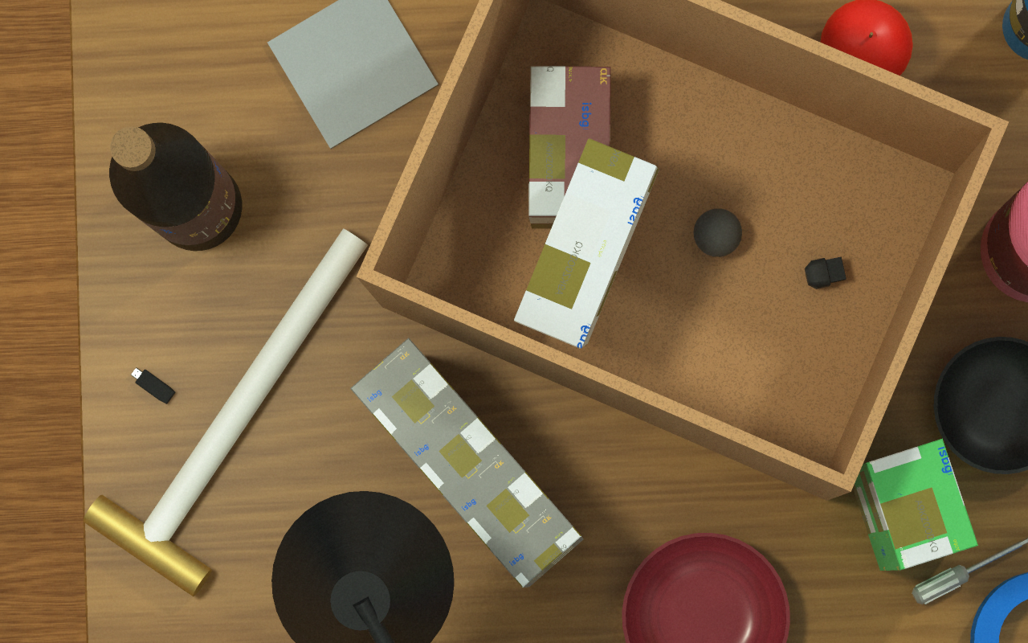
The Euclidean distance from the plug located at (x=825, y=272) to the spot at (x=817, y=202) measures 0.2 feet.
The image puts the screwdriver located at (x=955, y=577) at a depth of 6.9 feet.
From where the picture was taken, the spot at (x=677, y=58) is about 7.2 feet away.
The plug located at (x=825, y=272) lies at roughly 7.0 feet from the camera.
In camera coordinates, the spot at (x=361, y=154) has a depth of 7.2 feet.
